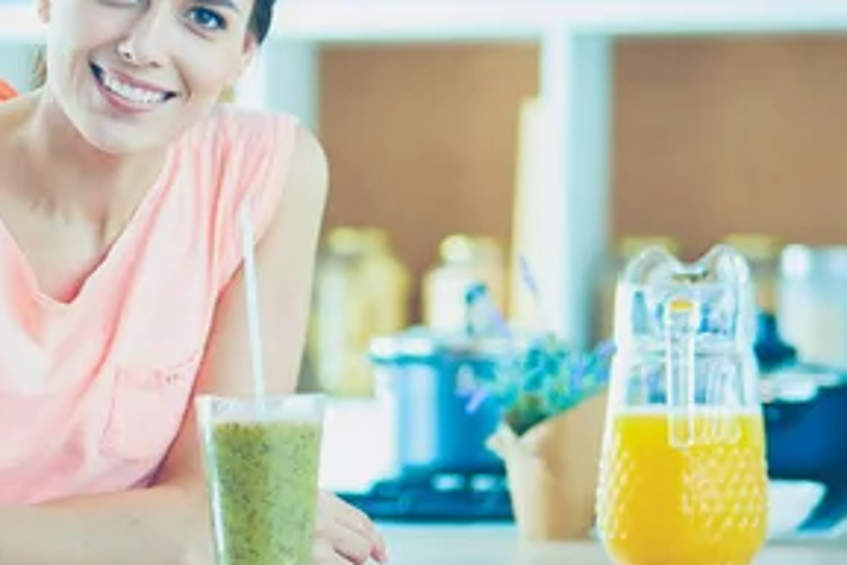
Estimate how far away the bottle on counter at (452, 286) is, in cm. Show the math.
Opposite edges: (460, 233), (460, 332)
Real span ≈ 17.6 cm
Span in pixels = 332 - 233 = 99 px
Focal length ≈ 2510 px
Depth = focal length × real span / span in pixels = 2510 × 17.6 / 99 = 446.2 cm
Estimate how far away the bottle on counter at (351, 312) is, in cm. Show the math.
Opposite edges: (369, 227), (351, 396)
Real span ≈ 31.0 cm
Span in pixels = √((369 - 351)² + (396 - 227)²) = 170 px
Depth = focal length × real span / span in pixels = 2510 × 31.0 / 170 = 457.7 cm
